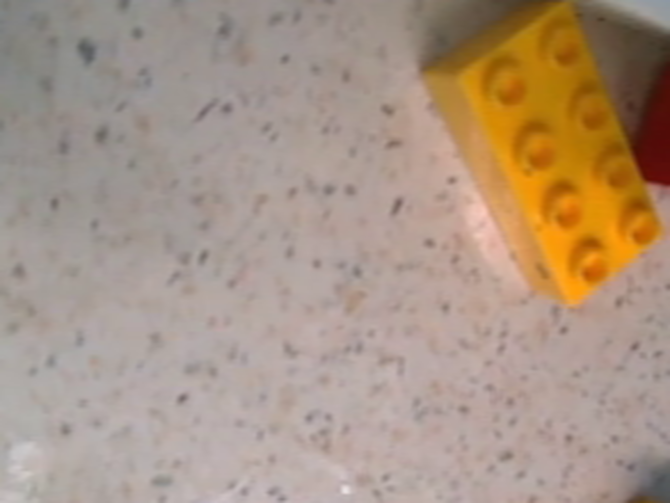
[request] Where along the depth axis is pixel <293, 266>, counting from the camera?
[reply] 8.0 inches
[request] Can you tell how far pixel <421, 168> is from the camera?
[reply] 8.2 inches
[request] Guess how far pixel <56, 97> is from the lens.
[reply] 7.1 inches
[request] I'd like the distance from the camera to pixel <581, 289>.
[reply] 8.2 inches
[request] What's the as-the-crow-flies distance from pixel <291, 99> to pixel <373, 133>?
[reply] 0.8 inches
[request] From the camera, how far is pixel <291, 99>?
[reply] 7.7 inches
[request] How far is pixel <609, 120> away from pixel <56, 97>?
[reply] 4.6 inches
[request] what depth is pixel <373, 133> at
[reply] 8.0 inches
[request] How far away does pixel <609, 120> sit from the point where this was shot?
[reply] 7.9 inches
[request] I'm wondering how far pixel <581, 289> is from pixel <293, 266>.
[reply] 2.7 inches
